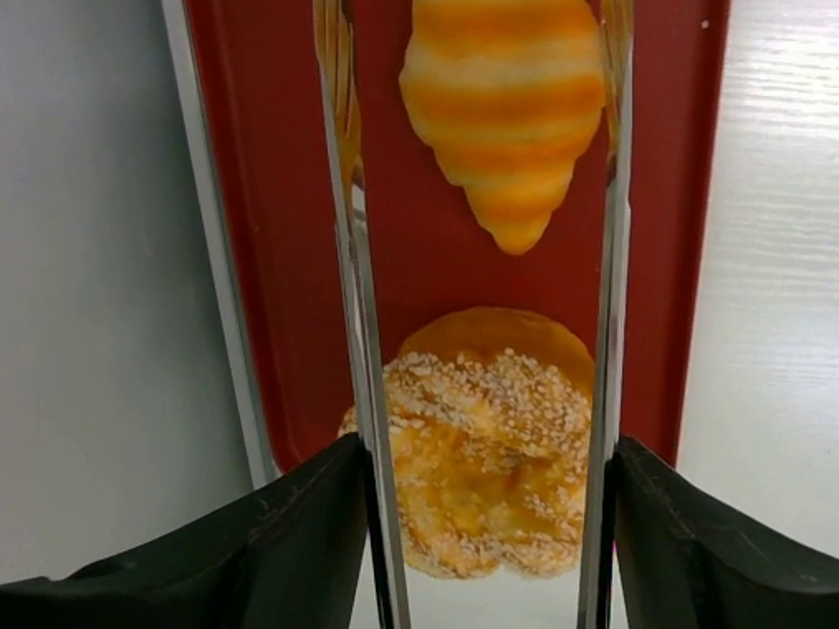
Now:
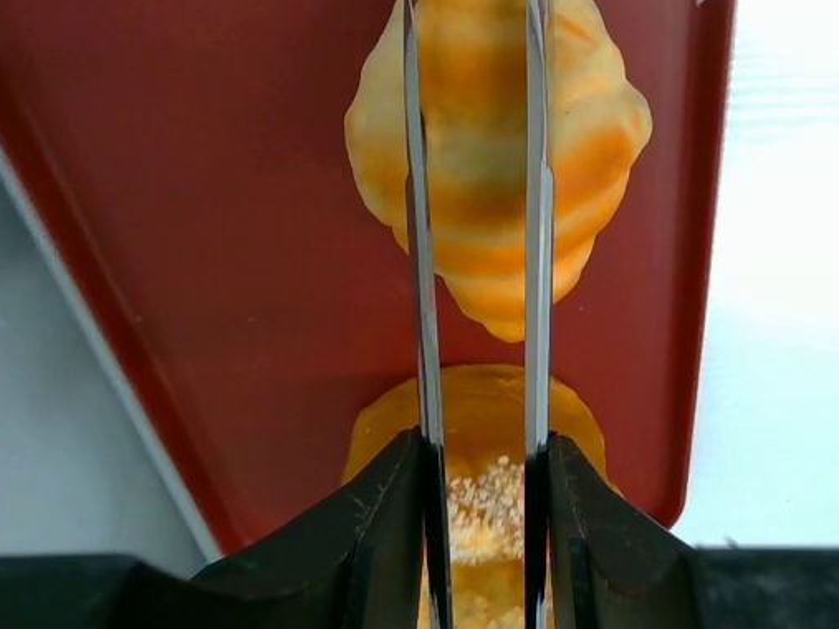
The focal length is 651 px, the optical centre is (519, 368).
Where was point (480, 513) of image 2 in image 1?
[484, 391]
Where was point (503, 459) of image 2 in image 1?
[509, 350]
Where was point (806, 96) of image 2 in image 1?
[788, 110]
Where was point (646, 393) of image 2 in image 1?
[647, 358]
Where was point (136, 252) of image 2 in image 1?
[266, 176]
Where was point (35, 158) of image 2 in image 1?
[217, 95]
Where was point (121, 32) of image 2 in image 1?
[295, 13]
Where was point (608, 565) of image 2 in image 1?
on the gripper
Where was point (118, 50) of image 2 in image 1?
[289, 25]
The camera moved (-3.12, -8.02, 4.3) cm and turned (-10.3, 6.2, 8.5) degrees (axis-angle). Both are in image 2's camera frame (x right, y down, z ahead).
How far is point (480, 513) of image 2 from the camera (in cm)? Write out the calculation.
In image 1: (484, 391)
Lens distortion: small
With the camera's turn undone = (484, 391) rotated by (10.3, -6.2, -8.5) degrees = (407, 284)
Shift in y = 284 − 513 = -229 px
Pixels from centre = 284 − 368 = -84 px
Depth = (focal length × move down − pixels from centre × move ahead) ÷ shift = (651 × (-8.02) − (-84) × 4.3) ÷ (-229) = (-5221.02 − (-361.2)) ÷ (-229) = -4859.82 ÷ (-229) = 21.2 cm
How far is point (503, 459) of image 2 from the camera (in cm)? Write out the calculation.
In image 1: (509, 350)
Lens distortion: small
With the camera's turn undone = (509, 350) rotated by (10.3, -6.2, -8.5) degrees = (426, 238)
Shift in y = 238 − 459 = -221 px
Pixels from centre = 238 − 368 = -130 px
Depth = (focal length × move down − pixels from centre × move ahead) ÷ shift = (651 × (-8.02) − (-130) × 4.3) ÷ (-221) = (-5221.02 − (-559)) ÷ (-221) = -4662.02 ÷ (-221) = 21.1 cm
